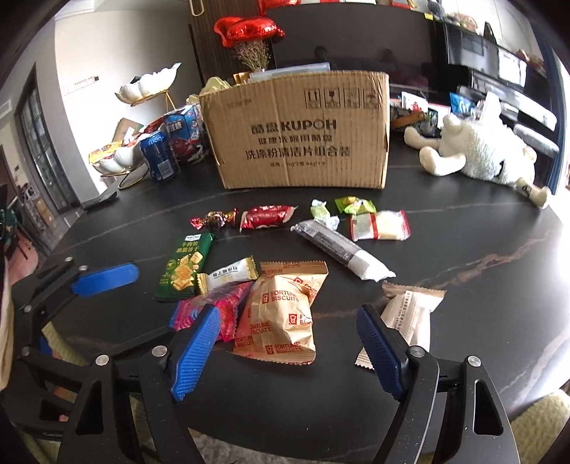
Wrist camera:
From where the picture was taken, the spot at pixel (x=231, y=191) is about 32.5 centimetres away.
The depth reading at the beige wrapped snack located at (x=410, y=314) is 12.8 centimetres.
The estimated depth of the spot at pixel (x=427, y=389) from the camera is 4.7 centimetres.
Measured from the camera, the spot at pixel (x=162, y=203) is 34.6 centimetres away.
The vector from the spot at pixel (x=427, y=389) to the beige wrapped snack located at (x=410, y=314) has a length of 8.9 centimetres.
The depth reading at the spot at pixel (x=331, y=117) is 21.1 centimetres.
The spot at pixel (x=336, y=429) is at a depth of 10.2 centimetres.
